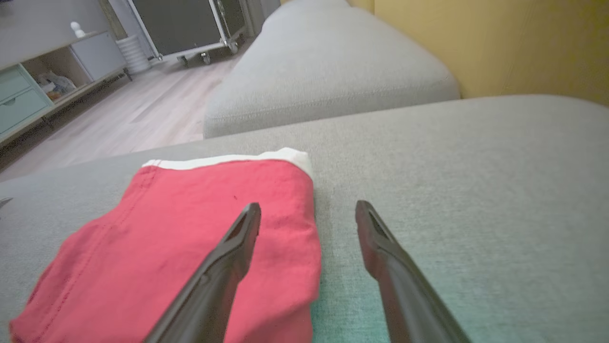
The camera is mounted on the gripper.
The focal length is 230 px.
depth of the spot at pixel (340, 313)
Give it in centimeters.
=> 13.1
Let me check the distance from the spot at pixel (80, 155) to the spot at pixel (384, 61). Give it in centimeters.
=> 168.3
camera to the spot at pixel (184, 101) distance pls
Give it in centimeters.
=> 162.8
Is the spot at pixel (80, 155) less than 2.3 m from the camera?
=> yes
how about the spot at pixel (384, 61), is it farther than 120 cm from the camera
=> no
